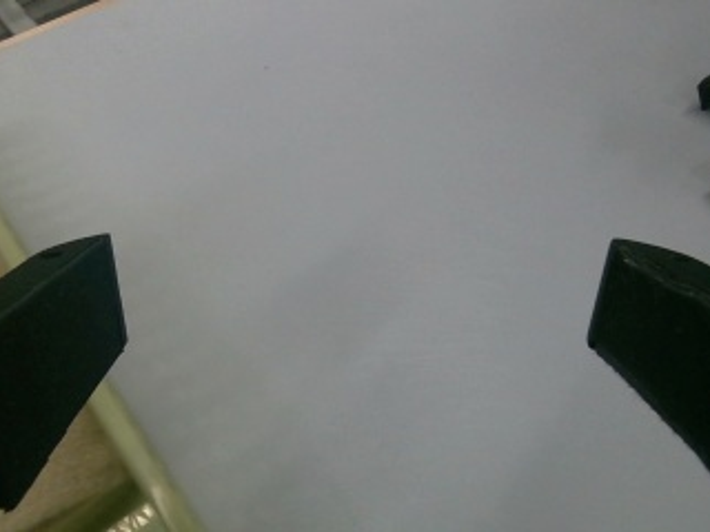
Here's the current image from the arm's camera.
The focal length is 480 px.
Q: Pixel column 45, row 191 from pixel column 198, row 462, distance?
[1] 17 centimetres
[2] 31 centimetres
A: 1
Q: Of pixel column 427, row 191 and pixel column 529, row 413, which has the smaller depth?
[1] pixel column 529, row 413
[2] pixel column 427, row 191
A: 1
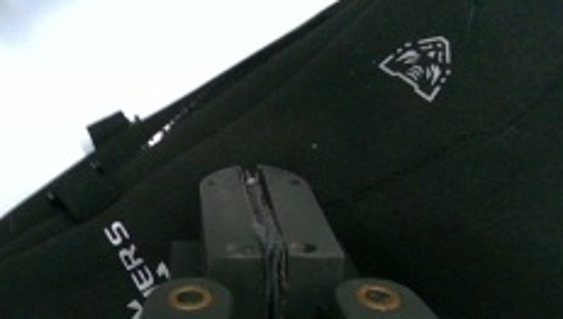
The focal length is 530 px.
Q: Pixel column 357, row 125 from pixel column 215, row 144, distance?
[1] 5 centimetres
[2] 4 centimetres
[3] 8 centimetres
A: 2
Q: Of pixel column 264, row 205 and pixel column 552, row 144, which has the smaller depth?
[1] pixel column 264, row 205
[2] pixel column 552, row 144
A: 1
